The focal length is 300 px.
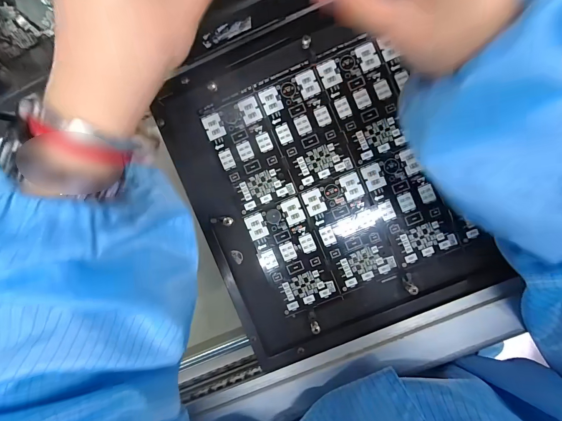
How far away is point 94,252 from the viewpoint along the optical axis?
0.139 meters

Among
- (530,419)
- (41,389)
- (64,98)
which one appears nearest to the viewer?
(64,98)

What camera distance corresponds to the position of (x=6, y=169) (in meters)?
0.130

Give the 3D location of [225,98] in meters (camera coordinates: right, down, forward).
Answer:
(-0.051, -0.104, 0.282)

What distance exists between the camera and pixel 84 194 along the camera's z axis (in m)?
0.138

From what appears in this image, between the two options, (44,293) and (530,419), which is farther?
(530,419)

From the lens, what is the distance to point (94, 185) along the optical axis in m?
0.142

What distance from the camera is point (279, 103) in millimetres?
280

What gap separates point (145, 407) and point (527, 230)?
0.863 ft

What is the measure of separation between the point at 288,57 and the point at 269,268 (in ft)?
0.637

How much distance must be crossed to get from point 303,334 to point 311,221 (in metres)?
0.105

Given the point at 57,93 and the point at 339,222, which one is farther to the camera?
the point at 339,222

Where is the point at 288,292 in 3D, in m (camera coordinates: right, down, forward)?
(0.007, 0.076, 0.277)

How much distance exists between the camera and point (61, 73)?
13.2 cm

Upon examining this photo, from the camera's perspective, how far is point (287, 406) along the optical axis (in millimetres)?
268

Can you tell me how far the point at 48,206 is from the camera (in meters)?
0.131

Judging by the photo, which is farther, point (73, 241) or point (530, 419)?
point (530, 419)

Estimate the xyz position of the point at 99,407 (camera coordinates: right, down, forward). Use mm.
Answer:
(-109, 118, 173)

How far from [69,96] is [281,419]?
0.291 meters

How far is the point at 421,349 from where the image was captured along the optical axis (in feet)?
0.863

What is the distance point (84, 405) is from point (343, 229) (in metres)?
0.224

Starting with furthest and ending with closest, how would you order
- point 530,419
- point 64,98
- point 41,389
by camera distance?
point 530,419, point 41,389, point 64,98

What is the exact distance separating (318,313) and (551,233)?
6.93 inches
